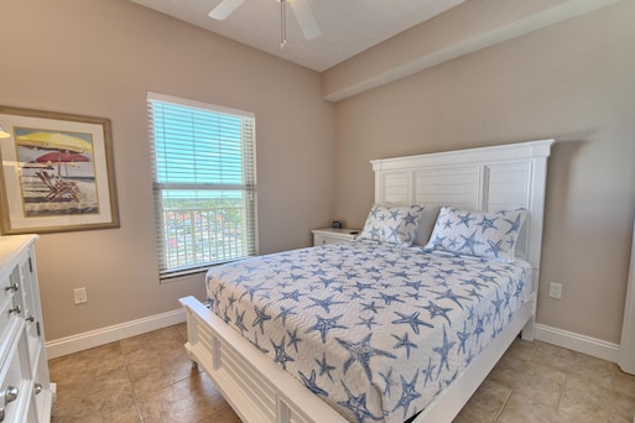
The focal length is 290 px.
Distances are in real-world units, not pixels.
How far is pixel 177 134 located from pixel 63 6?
108 centimetres

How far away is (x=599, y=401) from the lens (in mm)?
1600

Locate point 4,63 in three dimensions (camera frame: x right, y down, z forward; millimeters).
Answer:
(-2094, -981, 2066)

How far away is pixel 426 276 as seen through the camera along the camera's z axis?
1.72 metres

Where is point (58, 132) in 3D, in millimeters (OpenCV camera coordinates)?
(-1900, -569, 2230)

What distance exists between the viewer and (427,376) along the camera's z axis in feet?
3.54

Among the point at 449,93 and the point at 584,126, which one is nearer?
the point at 584,126

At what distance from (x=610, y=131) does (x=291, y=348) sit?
258 centimetres

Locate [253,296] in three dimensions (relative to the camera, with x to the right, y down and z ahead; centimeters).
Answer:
(-33, 45, 152)

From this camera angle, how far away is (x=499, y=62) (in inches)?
99.8

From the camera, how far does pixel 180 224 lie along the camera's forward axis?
2.83m

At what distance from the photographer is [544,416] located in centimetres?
151

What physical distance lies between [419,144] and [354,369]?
2.68 meters

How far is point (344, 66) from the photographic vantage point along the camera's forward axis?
350 centimetres

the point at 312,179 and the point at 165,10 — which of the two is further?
the point at 312,179

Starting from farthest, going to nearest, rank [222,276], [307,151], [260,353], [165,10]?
1. [307,151]
2. [165,10]
3. [222,276]
4. [260,353]

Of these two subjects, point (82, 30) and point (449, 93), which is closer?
point (82, 30)

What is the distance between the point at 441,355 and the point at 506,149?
1.97m

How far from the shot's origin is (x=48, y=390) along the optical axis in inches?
63.7

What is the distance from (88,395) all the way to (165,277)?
3.55 feet

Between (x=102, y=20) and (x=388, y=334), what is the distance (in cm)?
304

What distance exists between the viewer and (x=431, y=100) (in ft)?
9.88

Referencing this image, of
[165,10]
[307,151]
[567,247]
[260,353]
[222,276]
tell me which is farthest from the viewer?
[307,151]
